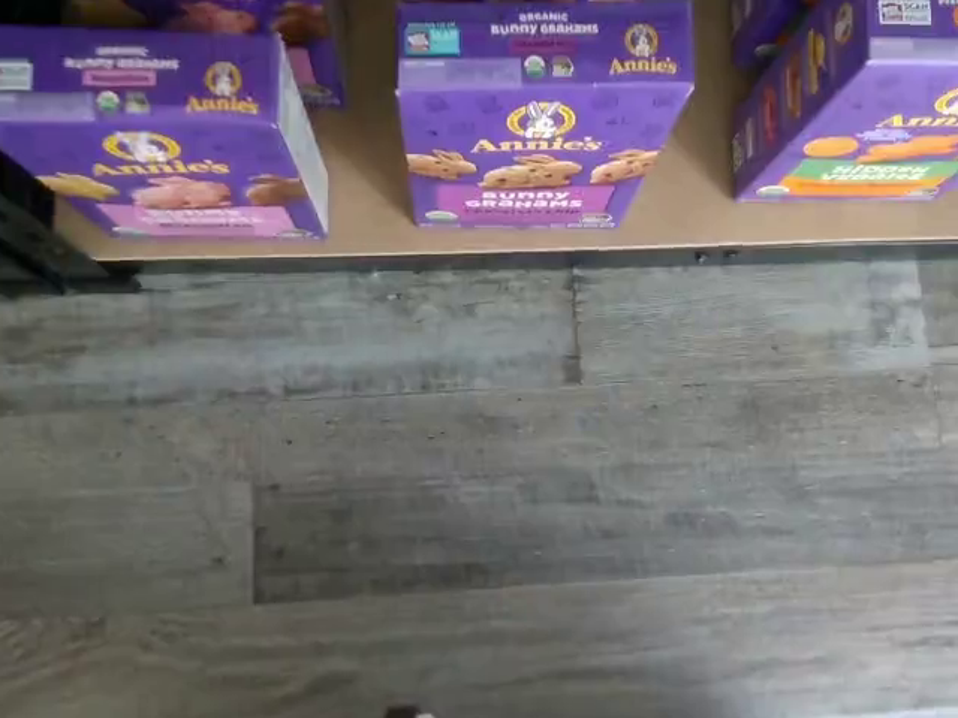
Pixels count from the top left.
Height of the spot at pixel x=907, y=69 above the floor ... 0.263 meters
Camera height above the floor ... 0.655 meters
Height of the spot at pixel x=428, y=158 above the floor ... 0.193 meters
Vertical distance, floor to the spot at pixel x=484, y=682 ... 0.000 meters
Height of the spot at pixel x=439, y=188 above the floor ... 0.146 meters
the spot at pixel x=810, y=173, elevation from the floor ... 0.128 meters
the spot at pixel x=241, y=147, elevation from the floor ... 0.239 meters
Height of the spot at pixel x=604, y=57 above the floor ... 0.270 meters
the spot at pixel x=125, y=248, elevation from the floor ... 0.073 meters
